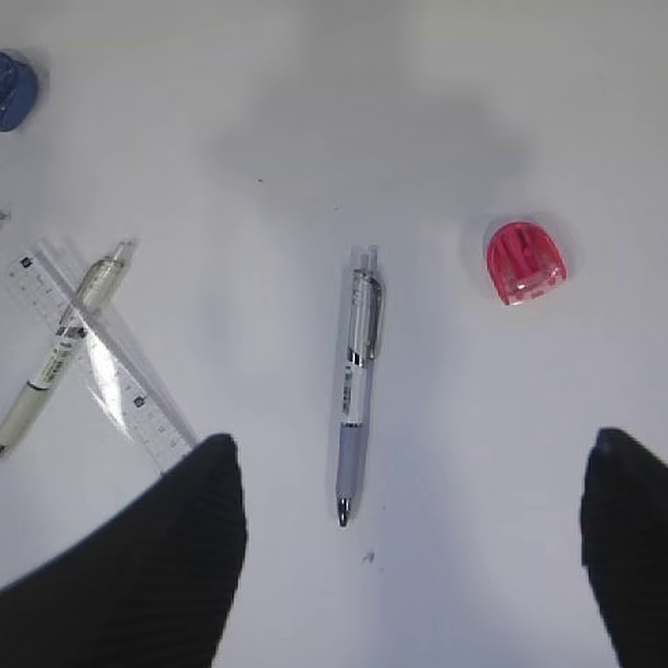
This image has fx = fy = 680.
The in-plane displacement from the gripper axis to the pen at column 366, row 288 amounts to 1.8 centimetres left and 7.0 centimetres down.
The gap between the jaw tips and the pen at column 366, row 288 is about 25.2 centimetres.
